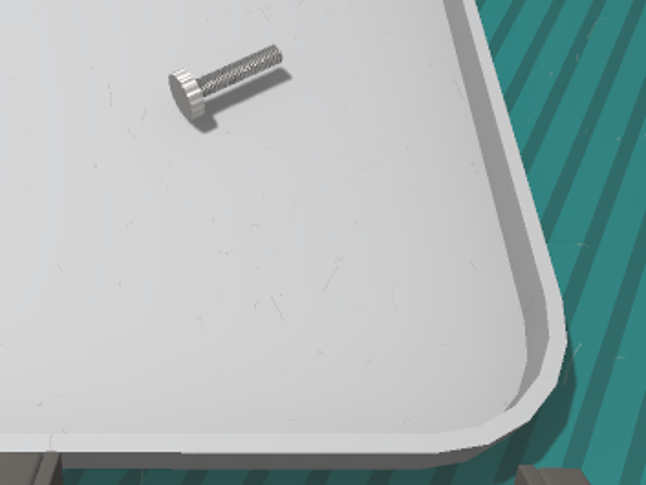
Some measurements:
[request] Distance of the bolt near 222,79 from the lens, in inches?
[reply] 9.8 inches
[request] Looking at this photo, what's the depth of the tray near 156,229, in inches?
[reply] 9.0 inches
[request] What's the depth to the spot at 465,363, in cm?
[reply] 21.7 centimetres
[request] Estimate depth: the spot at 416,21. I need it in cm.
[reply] 29.4 centimetres
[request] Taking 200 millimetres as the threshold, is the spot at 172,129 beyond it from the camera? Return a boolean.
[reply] true
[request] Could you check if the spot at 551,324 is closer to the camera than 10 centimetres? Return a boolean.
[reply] false
